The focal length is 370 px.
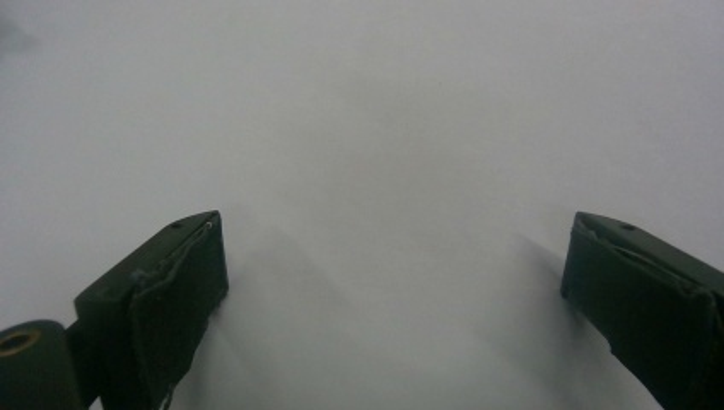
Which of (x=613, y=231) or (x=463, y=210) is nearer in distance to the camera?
(x=613, y=231)

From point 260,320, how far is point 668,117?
15.8 centimetres

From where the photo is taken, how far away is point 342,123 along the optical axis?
0.440ft

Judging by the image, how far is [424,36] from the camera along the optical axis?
14.6 centimetres

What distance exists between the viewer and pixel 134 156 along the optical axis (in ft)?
0.421

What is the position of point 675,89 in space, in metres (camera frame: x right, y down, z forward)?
(0.119, -0.043, 0.139)

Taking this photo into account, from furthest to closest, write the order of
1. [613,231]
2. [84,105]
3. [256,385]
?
[84,105]
[256,385]
[613,231]

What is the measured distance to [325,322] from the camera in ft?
0.355

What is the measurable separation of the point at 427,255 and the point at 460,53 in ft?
0.264

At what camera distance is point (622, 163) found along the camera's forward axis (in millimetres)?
128

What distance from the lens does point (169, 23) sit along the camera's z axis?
150 mm

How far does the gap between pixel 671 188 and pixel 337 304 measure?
11.7 centimetres

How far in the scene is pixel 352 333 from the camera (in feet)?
0.351

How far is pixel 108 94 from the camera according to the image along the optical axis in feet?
0.453

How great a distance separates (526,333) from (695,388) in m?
0.047

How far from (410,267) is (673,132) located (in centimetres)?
10.8

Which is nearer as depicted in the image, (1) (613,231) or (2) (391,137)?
(1) (613,231)

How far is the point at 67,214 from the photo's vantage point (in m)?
0.119

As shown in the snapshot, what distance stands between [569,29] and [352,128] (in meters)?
0.098

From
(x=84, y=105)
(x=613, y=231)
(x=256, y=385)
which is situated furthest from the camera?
(x=84, y=105)

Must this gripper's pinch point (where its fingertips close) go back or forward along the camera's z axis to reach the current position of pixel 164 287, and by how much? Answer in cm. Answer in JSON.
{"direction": "back", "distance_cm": 4.8}

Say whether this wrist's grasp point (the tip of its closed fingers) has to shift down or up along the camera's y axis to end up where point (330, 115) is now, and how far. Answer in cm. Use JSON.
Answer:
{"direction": "up", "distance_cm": 3.9}

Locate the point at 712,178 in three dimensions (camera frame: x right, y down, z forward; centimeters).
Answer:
(11.8, -0.9, 12.4)

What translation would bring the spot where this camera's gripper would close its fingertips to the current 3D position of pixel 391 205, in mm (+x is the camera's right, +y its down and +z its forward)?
(1, -6, 10)

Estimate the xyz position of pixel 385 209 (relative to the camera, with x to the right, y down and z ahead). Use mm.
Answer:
(8, 2, 122)

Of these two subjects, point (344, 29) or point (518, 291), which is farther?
point (344, 29)

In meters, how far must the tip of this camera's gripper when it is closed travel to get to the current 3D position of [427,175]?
0.026
